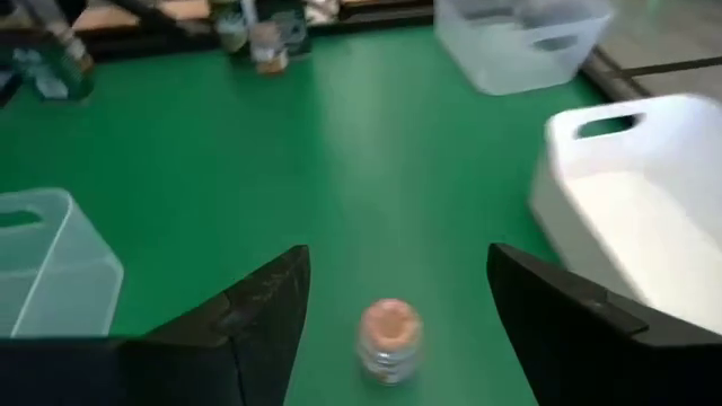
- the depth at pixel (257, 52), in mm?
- Its depth is about 462 millimeters.
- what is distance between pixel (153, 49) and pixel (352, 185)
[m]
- Looks like 0.396 meters.
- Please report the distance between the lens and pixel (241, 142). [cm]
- It's about 39.6 centimeters away.
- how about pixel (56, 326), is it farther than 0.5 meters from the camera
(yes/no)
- No.
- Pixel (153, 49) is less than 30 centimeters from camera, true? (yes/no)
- No.
